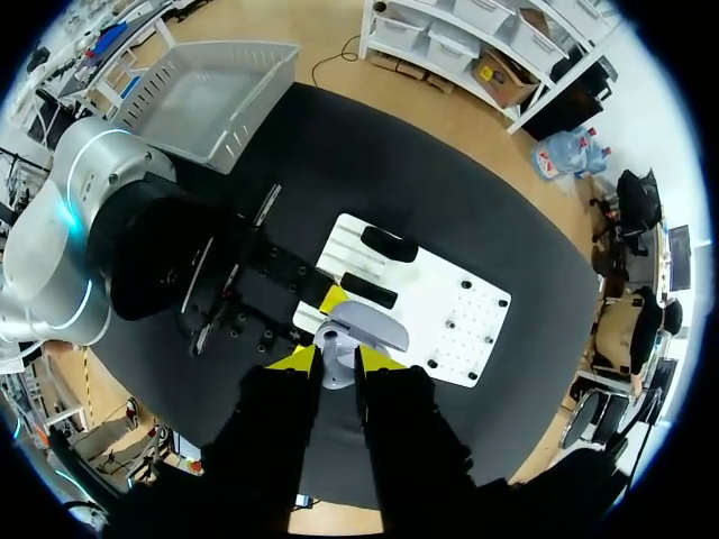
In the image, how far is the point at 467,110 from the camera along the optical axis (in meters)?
1.18

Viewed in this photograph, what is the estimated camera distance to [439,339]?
29.9cm

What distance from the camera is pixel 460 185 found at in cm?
32.5

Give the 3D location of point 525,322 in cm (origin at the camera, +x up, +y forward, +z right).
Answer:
(-10.6, 31.5, 31.1)

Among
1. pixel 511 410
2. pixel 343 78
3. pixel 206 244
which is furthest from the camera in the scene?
pixel 343 78

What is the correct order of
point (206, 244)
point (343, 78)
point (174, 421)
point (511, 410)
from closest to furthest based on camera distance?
1. point (206, 244)
2. point (174, 421)
3. point (511, 410)
4. point (343, 78)

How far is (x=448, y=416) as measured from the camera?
0.973 feet

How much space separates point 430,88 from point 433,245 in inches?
58.45

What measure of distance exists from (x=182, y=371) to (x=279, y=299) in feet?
0.69

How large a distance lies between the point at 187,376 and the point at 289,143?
0.39 meters

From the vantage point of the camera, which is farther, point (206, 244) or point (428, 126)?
point (428, 126)

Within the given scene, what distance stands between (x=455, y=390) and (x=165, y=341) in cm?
45.8

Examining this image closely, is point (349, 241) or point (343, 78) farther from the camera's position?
point (343, 78)

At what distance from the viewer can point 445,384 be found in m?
0.30

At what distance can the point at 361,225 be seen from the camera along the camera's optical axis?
30.3cm

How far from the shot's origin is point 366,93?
3.781 ft

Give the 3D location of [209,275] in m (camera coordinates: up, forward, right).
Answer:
(-0.009, 0.131, -0.085)

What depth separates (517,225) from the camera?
0.33 meters

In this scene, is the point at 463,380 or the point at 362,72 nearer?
the point at 463,380

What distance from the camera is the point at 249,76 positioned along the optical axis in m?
0.32

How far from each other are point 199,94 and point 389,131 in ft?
1.25

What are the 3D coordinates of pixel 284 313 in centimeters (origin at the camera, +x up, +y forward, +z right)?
(-6.7, 29.4, -7.8)

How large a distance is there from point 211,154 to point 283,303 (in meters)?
0.21
